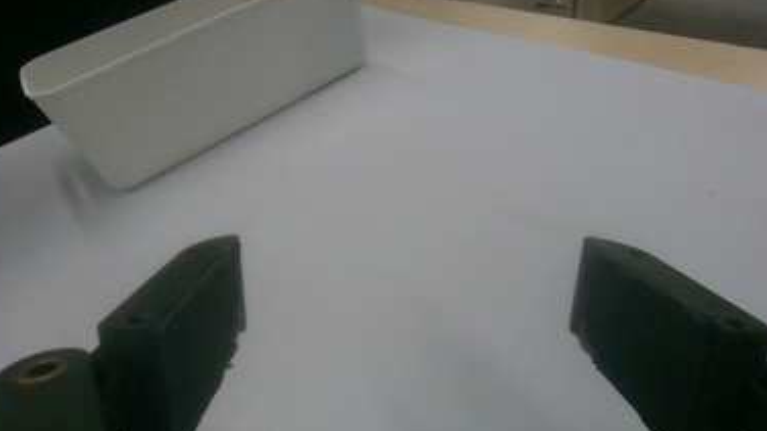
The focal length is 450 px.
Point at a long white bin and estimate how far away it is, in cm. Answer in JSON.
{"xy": [147, 90], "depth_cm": 33.0}
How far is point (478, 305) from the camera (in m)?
0.223
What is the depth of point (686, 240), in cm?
22.4
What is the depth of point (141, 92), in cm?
32.8
